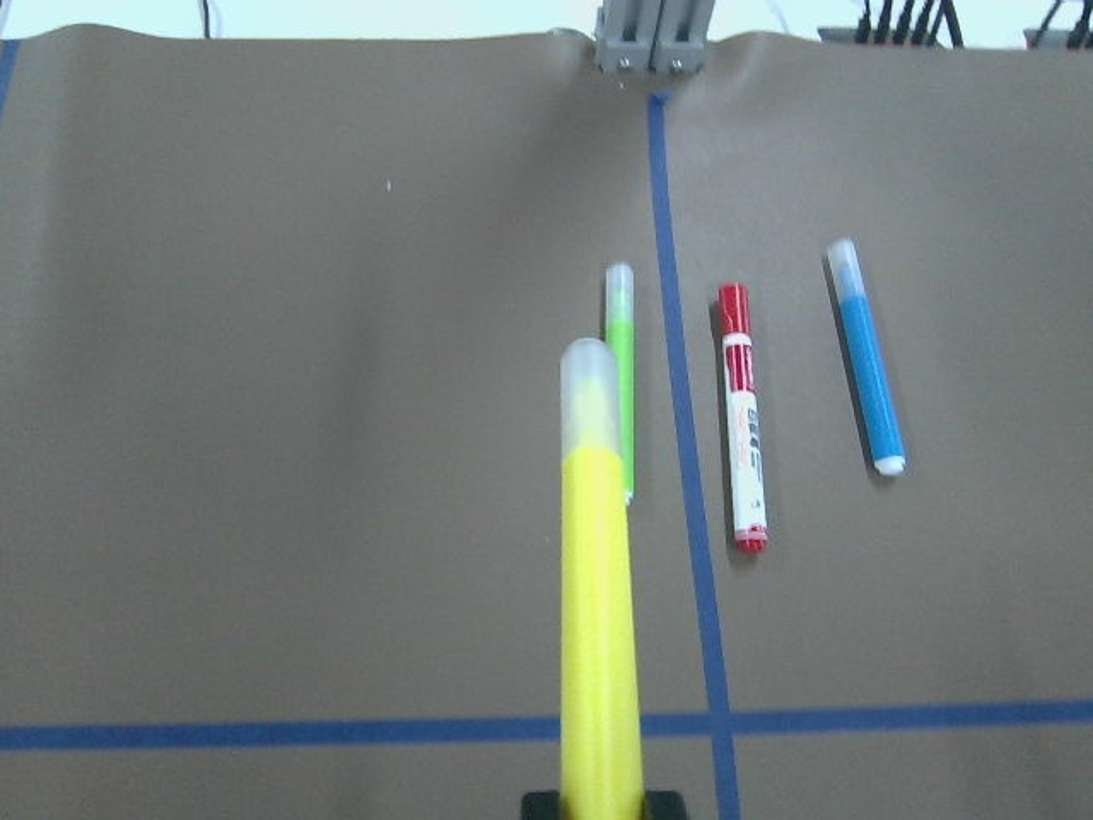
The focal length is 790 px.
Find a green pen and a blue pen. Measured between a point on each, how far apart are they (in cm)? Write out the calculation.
Green pen: at (620, 277), depth ~ 44.1 cm
Blue pen: at (882, 426), depth ~ 41.4 cm
Difference in the image plane ~ 15.7 cm
Depth difference = 44.1 - 41.4 = 2.7 cm
Total distance = sqrt(difference in the image plane**2 + depth difference**2) = sqrt(15.7**2 + 2.7**2) = 15.9 cm
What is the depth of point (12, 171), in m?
0.459
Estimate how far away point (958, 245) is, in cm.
47.2
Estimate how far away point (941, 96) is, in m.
0.512
